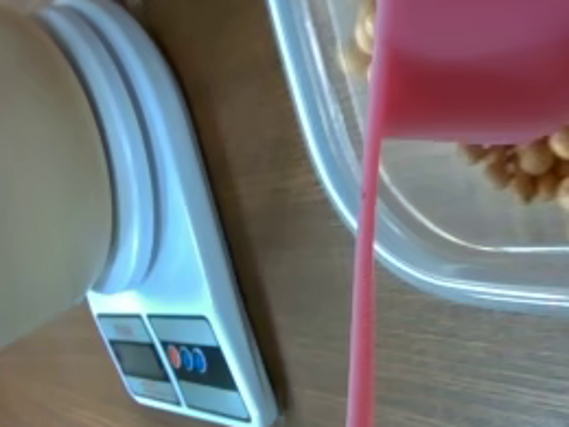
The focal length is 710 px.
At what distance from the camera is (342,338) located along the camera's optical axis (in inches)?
11.02

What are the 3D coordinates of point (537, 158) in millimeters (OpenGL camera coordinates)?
(51, 11, -140)

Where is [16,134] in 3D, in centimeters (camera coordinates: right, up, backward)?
(-9.8, 2.9, -27.6)

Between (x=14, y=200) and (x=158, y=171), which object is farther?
(x=158, y=171)

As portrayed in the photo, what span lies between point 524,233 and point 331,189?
0.129ft

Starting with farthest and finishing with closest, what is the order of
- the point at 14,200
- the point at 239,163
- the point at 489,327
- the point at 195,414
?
the point at 195,414, the point at 239,163, the point at 14,200, the point at 489,327

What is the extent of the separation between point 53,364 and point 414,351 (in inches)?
17.74

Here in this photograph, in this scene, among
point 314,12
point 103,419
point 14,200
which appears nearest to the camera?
point 314,12

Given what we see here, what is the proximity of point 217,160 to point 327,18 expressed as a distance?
18.3 cm

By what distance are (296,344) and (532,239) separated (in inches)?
7.69

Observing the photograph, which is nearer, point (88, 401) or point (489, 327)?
point (489, 327)

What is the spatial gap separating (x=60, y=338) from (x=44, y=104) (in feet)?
1.10

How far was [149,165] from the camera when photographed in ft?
1.03

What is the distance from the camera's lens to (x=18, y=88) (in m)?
0.28

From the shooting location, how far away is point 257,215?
0.31m

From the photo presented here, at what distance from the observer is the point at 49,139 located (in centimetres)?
28.6

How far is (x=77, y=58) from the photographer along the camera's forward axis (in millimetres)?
312

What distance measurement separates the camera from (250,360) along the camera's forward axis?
0.32m

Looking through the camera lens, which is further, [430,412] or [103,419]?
[103,419]

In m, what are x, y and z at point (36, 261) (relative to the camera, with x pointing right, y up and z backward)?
(-0.096, -0.019, -0.288)

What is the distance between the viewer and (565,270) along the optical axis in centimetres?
11.2

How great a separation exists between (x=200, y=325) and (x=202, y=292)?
0.02 meters

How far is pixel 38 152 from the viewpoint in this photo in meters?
0.28
